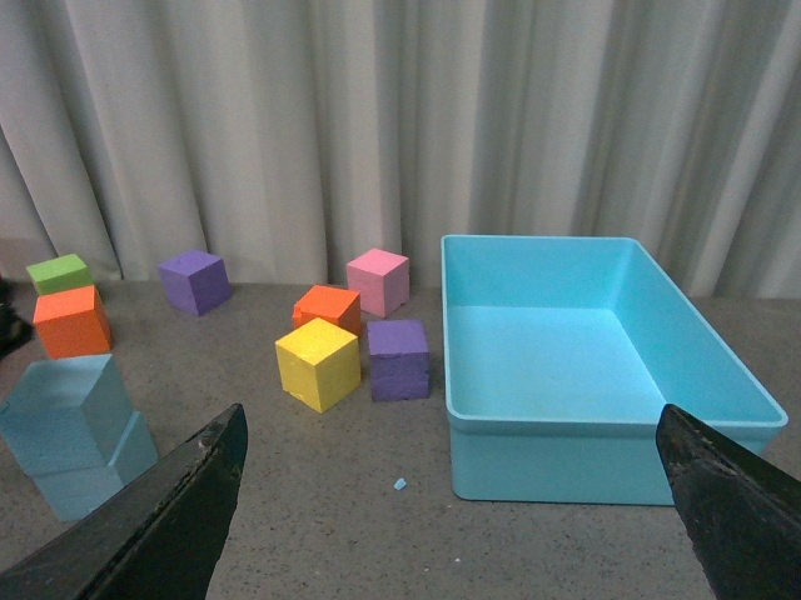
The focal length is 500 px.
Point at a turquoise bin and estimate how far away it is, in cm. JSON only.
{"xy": [573, 338], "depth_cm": 60.1}
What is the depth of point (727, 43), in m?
0.578
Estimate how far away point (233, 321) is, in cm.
64.4
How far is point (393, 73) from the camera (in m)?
0.599
